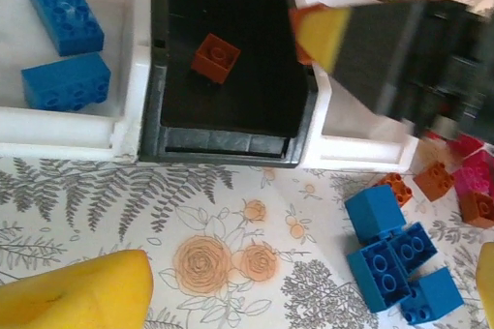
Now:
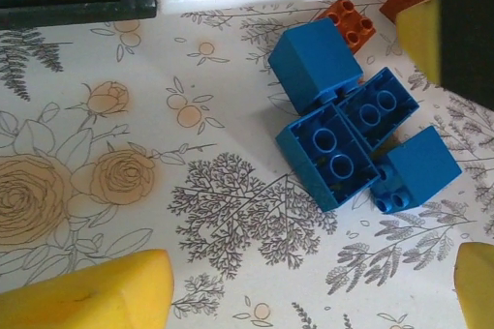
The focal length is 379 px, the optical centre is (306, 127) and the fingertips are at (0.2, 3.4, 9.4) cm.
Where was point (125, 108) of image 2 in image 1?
[263, 219]
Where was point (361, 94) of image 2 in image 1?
[403, 237]
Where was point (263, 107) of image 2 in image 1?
[339, 234]
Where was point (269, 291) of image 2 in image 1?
out of view
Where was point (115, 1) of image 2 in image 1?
[280, 158]
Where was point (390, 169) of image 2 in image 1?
[419, 291]
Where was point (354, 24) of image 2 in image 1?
[400, 189]
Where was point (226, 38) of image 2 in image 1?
[321, 183]
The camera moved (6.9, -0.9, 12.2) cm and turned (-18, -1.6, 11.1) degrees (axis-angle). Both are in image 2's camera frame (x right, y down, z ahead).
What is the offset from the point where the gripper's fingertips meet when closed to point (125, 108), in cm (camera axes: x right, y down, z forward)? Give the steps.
Match in image 1: (263, 219)
Lens distortion: small
Corrected for the turn = (263, 219) rotated by (18, 1.6, -11.1) degrees = (281, 104)
Parallax in x = 281 - 125 = 156 px
Pixels from centre = 281 - 306 = -25 px
Depth = (focal length * move right - pixels from centre * move ahead) / parallax = (379 * 6.9 - (-25) * 12.2) / 156 = (2615.1 - (-305)) / 156 = 2920.1 / 156 = 18.7 cm
Right of the camera = (x - centre x) * depth / focal length = (125 - 306) * 18.7 / 379 = -8.9 cm
Down from the camera = (y - centre y) * depth / focal length = (108 - 127) * 18.7 / 379 = -0.9 cm
Offset = (right, down, depth) - fingertips = (-8.9, -0.9, 18.7) - (0.2, 3.4, 9.4) = (-9.1, -4.3, 9.3) cm
Between the fingers? no
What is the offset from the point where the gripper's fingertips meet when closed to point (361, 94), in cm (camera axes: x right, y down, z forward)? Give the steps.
Match in image 1: (403, 237)
Lens distortion: small
Corrected for the turn = (403, 237) rotated by (18, 1.6, -11.1) degrees = (419, 95)
Parallax in x = 419 - 361 = 58 px
Pixels from centre = 419 - 306 = 113 px
Depth = (focal length * move right - pixels from centre * move ahead) / parallax = (379 * 6.9 - 113 * 12.2) / 58 = (2615.1 - 1378.6) / 58 = 1236.5 / 58 = 21.3 cm
Right of the camera = (x - centre x) * depth / focal length = (361 - 306) * 21.3 / 379 = 3.1 cm
Down from the camera = (y - centre y) * depth / focal length = (94 - 127) * 21.3 / 379 = -1.9 cm
Offset = (right, down, depth) - fingertips = (3.1, -1.9, 21.3) - (0.2, 3.4, 9.4) = (2.9, -5.3, 11.9) cm
Between the fingers? no
